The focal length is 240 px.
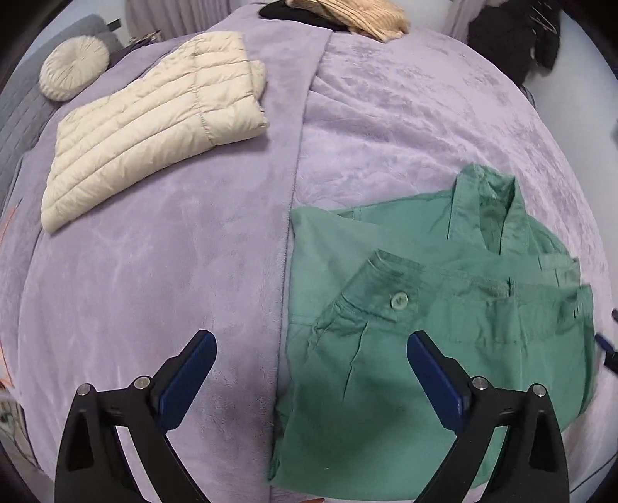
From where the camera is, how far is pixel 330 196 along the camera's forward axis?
274 millimetres

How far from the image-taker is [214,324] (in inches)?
8.23

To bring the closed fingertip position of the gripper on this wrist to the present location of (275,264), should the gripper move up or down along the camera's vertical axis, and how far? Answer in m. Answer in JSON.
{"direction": "up", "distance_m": 0.035}

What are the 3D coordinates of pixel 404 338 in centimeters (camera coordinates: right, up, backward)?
(8.9, -7.0, -20.6)

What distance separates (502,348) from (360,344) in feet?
0.57

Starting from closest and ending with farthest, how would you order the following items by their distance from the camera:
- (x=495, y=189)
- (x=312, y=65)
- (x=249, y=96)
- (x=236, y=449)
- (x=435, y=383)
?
1. (x=435, y=383)
2. (x=236, y=449)
3. (x=249, y=96)
4. (x=495, y=189)
5. (x=312, y=65)

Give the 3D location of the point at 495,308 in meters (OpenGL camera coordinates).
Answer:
(0.213, -0.050, -0.211)

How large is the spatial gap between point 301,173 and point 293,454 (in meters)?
0.31

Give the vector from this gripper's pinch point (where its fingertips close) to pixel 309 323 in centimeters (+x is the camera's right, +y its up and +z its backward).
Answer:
(-0.1, -1.8, -8.0)

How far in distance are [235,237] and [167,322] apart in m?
0.11

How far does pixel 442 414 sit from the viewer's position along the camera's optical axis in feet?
0.21

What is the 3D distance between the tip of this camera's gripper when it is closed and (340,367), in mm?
93

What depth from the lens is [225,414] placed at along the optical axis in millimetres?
180

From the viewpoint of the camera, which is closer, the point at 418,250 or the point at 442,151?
the point at 418,250

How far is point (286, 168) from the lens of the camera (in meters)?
0.28

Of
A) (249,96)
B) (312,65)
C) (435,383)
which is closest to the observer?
(435,383)

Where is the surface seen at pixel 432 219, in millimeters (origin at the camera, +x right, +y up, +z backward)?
(142, 52, -250)

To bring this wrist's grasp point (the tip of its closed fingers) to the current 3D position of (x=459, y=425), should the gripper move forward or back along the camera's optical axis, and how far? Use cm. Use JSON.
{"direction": "back", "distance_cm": 7.8}

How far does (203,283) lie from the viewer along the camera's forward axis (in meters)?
0.22

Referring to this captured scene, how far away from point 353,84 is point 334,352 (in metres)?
0.48

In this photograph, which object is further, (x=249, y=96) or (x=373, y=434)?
(x=249, y=96)

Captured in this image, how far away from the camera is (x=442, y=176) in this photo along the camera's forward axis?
0.894ft

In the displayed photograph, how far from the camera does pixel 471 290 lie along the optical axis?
8.66 inches

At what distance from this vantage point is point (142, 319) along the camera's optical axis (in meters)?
0.20

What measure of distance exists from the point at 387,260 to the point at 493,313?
148 millimetres

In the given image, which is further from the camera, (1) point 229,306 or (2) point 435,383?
(1) point 229,306

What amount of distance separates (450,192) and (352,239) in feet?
0.50
